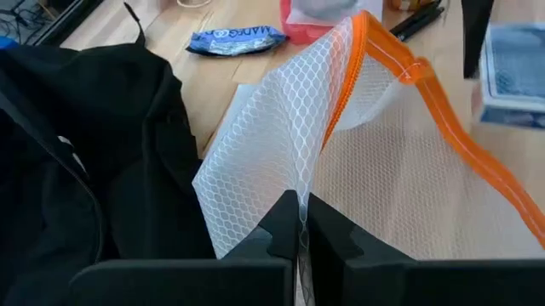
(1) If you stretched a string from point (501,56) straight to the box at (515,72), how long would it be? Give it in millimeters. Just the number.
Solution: 15
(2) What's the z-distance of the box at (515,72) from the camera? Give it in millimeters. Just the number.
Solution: 170
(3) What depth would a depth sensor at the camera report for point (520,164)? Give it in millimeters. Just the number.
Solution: 228
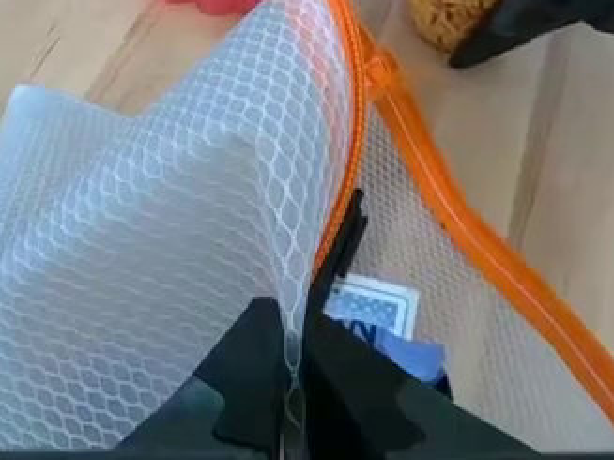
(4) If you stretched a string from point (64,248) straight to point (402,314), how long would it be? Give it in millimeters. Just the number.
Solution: 167
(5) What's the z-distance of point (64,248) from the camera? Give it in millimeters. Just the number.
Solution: 133
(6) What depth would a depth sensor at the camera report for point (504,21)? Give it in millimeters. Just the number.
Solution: 294
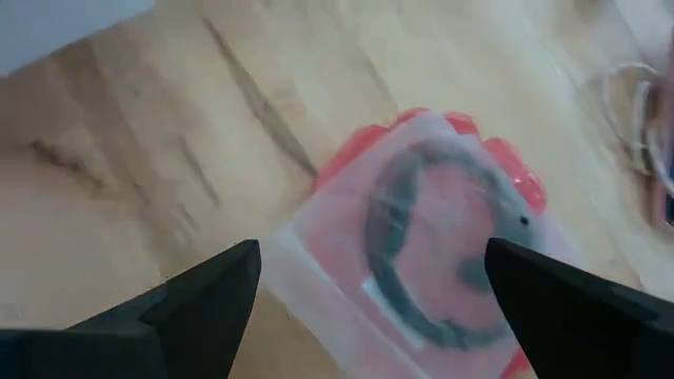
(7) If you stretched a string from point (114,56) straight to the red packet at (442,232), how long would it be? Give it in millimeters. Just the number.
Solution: 161
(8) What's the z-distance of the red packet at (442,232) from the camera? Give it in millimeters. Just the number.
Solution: 141
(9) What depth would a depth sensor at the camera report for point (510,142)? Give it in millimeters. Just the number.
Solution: 202
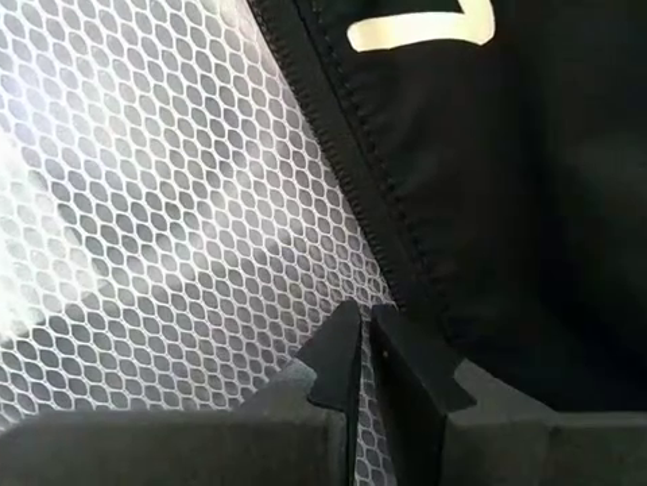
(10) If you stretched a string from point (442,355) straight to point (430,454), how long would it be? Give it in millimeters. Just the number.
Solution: 17
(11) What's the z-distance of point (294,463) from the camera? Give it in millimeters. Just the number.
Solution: 35
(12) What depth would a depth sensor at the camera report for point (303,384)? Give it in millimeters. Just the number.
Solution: 65
